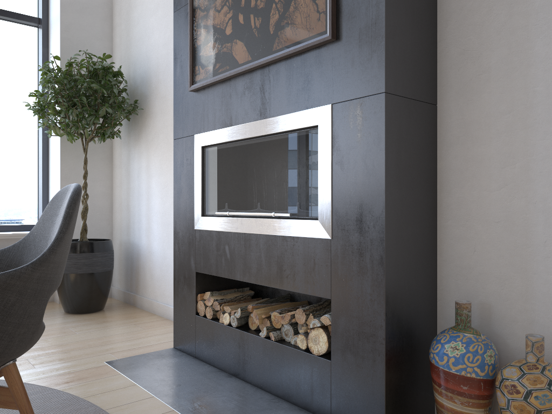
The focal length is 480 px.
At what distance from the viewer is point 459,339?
5.07 ft

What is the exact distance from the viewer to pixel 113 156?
430cm

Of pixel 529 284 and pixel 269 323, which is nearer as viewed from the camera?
pixel 529 284

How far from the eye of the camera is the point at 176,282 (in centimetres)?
274

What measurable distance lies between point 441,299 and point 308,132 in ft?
2.70

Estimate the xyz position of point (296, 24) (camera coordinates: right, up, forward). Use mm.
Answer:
(84, 737, 1930)

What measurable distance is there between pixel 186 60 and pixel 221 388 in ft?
5.65

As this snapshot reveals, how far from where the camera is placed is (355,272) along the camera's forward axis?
5.63 ft

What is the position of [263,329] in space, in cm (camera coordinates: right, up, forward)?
(-5, -54, 213)

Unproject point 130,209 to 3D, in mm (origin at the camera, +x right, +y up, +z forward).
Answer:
(-1226, -20, 4020)

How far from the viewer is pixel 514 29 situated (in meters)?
1.60

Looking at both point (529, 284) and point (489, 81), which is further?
point (489, 81)

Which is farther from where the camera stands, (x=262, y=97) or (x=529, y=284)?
(x=262, y=97)

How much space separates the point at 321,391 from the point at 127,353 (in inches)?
50.9

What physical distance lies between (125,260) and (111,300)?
39 cm

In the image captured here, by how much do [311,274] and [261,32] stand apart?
3.53 ft

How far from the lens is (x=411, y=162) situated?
67.4 inches

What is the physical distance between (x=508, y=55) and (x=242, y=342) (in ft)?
5.29

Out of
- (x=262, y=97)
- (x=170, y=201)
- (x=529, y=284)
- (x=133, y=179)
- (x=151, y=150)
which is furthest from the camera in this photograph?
(x=133, y=179)

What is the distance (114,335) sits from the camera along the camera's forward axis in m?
3.03

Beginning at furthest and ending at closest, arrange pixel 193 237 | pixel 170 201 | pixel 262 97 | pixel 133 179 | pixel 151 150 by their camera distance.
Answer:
1. pixel 133 179
2. pixel 151 150
3. pixel 170 201
4. pixel 193 237
5. pixel 262 97

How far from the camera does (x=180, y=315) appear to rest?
8.85 feet

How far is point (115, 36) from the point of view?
427 cm
